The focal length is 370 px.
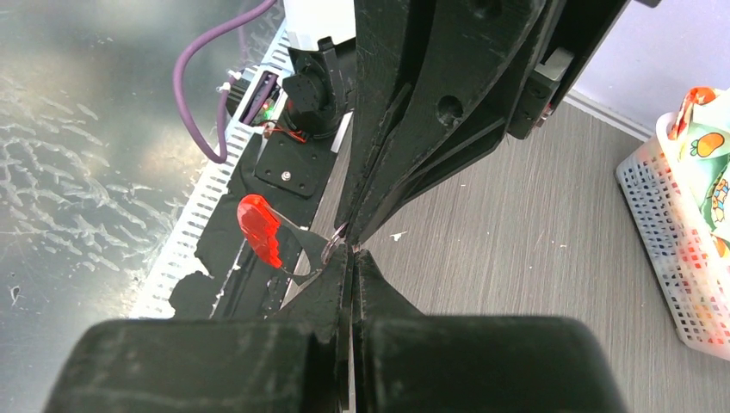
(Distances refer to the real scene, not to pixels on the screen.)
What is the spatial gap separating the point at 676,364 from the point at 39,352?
74.1cm

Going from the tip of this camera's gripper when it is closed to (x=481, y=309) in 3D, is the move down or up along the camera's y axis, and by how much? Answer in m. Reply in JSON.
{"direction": "down", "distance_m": 0.101}

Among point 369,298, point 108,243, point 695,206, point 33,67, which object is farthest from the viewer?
point 695,206

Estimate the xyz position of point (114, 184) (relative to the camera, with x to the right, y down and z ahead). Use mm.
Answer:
(-246, -27, 370)

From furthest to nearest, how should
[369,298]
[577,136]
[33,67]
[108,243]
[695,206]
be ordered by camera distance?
[577,136]
[695,206]
[33,67]
[108,243]
[369,298]

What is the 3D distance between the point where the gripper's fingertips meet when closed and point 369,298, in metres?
0.058

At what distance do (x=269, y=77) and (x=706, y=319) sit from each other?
0.633 m

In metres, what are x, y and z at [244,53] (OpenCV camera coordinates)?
(-0.142, -0.192, 0.453)

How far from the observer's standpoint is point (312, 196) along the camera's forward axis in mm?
427

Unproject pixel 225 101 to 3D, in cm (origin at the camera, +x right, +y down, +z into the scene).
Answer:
(-15.5, -12.5, 42.5)

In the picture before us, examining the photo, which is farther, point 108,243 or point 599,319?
point 599,319

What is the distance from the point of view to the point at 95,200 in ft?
1.183

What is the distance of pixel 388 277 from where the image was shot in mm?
426

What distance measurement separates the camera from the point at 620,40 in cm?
57.1

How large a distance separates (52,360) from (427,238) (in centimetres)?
38.5

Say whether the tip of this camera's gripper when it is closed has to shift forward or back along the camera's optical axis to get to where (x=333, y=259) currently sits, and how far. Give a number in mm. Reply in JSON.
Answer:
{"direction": "back", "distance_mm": 23}

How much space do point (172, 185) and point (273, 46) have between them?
0.217m

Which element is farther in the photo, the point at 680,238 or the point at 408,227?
the point at 680,238

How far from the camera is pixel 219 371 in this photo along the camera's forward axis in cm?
3.2

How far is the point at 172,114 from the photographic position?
0.407 meters

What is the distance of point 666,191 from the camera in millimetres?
490

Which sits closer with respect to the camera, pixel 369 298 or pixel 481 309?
pixel 369 298

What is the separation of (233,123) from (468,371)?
0.437m

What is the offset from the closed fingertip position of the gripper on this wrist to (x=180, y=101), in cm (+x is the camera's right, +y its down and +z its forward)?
(-12.9, -9.9, 12.2)

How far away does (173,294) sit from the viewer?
35.8 centimetres

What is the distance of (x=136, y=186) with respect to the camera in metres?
0.375

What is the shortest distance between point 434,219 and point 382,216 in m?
0.320
